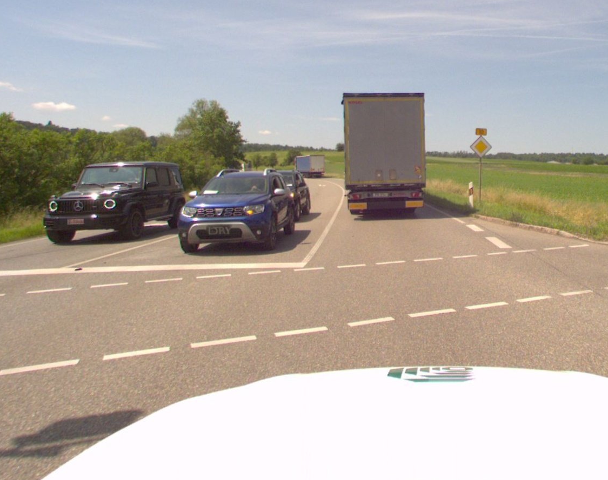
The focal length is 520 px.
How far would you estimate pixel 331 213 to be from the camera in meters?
20.1

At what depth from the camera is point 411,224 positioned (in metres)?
14.9

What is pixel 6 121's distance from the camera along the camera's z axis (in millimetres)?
29859

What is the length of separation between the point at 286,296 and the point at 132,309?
5.58 ft

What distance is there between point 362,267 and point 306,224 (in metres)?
7.59

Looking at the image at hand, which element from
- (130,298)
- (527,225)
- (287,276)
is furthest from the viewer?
(527,225)

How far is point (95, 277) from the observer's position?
913 centimetres

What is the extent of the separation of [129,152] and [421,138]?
108 ft

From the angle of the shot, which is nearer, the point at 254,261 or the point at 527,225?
the point at 254,261

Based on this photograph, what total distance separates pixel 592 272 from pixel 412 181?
28.7 ft

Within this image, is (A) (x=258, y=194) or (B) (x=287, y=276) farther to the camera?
(A) (x=258, y=194)

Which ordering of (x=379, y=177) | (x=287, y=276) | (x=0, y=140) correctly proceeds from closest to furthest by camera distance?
(x=287, y=276), (x=379, y=177), (x=0, y=140)

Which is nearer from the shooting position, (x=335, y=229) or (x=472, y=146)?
(x=335, y=229)

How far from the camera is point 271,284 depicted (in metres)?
7.79

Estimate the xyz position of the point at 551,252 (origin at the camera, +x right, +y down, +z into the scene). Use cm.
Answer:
(460, 28, 909)

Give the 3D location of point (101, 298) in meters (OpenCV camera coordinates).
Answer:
(-2.38, 0.68, 7.46)

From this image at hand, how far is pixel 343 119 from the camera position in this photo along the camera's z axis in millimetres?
15643

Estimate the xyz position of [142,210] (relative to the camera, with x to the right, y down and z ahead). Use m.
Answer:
(-3.88, -0.82, 14.66)

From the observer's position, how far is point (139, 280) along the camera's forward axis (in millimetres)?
8688

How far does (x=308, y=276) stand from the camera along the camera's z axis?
8.08 meters

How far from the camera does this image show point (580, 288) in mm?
6435

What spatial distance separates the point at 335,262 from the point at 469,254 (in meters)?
2.50

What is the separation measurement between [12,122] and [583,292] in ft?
100
